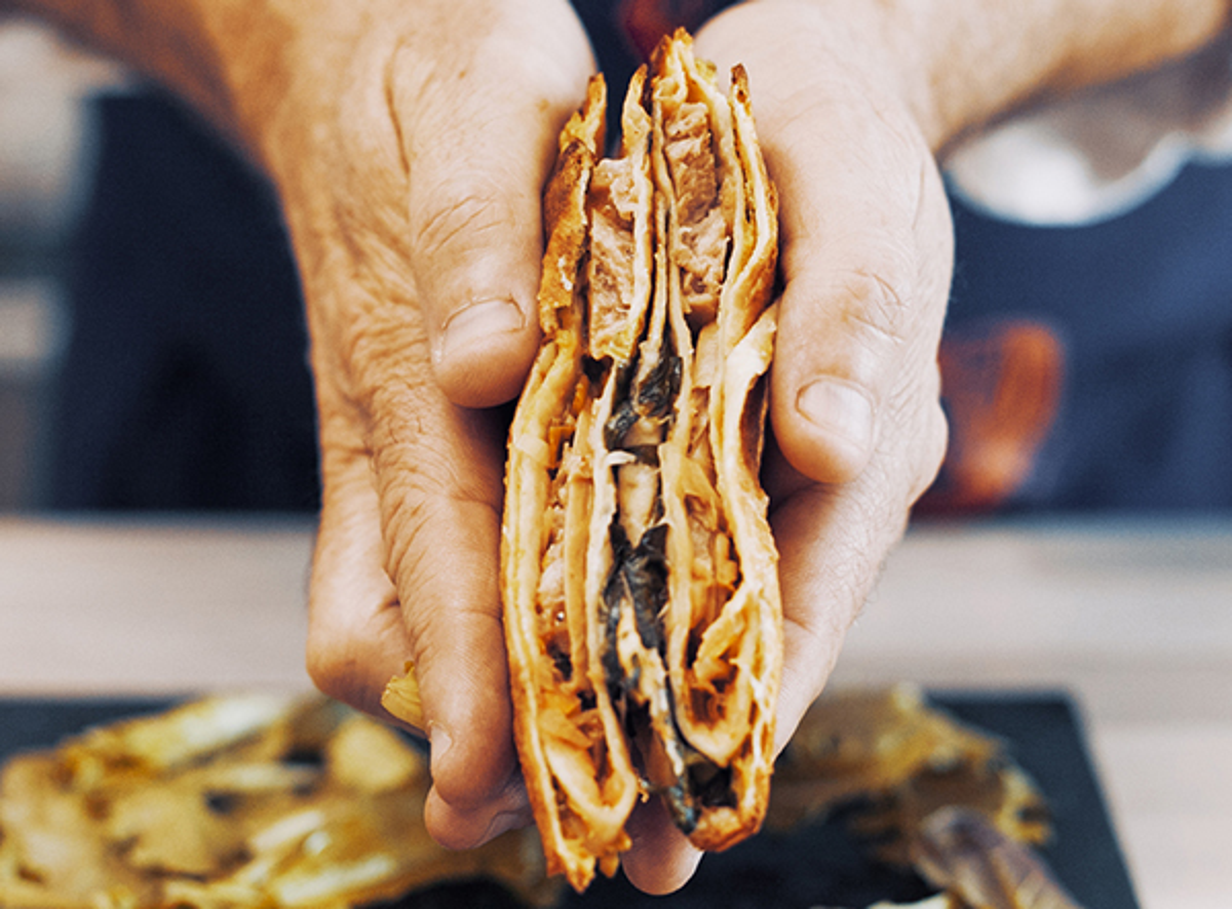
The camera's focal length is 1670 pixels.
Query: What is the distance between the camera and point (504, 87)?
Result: 0.419 m.
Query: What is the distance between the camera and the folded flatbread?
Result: 0.363 m.
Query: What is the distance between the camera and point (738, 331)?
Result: 0.367 m.
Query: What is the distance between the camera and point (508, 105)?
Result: 0.414 m.
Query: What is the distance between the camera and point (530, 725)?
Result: 0.344 m.
